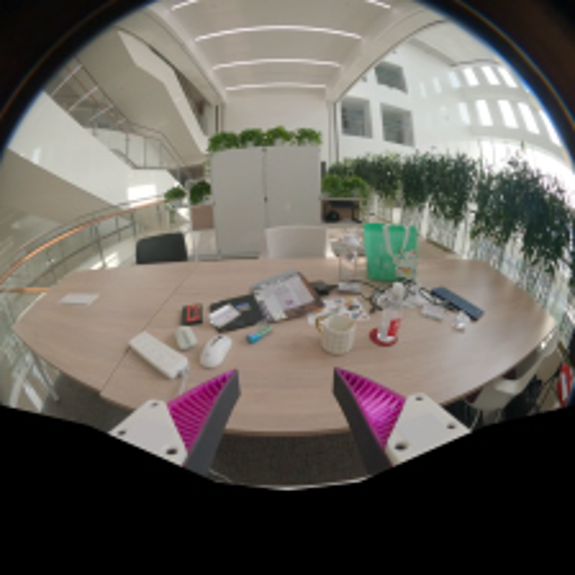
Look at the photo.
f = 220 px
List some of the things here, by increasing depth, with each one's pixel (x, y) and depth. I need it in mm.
white power strip: [160, 355]; 507 mm
white computer mouse: [214, 352]; 529 mm
white woven mug: [337, 334]; 537 mm
blue marker: [252, 337]; 604 mm
black keyboard: [458, 301]; 741 mm
clipboard with paper: [281, 296]; 814 mm
green gift bag: [391, 250]; 881 mm
white chair: [283, 242]; 1318 mm
white cabinet: [260, 188]; 2942 mm

